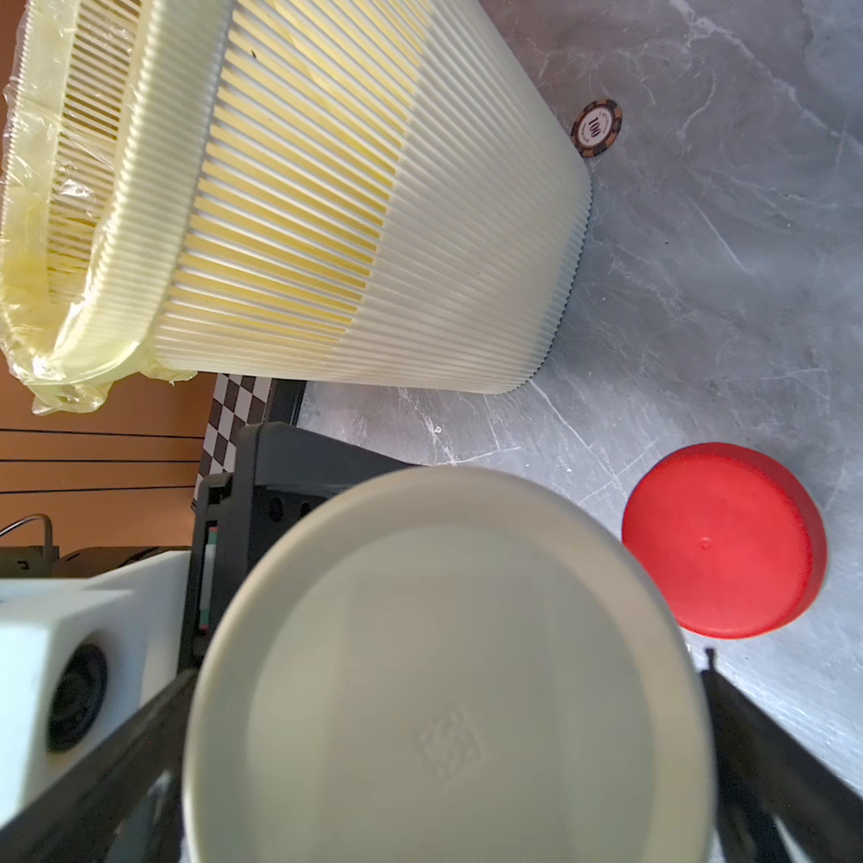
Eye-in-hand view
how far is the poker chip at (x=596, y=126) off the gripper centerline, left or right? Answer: Just about 111 mm right.
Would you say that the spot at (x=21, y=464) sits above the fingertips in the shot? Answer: Yes.
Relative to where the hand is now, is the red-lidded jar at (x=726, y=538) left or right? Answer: Right, that's it.
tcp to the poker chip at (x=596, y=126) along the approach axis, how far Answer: 366 mm more.
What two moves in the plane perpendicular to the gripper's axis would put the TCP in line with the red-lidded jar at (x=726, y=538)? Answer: Move 103 mm right and 29 mm down.
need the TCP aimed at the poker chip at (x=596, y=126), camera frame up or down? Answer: Up, as the camera sees it.
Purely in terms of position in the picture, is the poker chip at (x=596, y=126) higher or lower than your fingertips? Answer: The poker chip at (x=596, y=126) is higher in the picture.
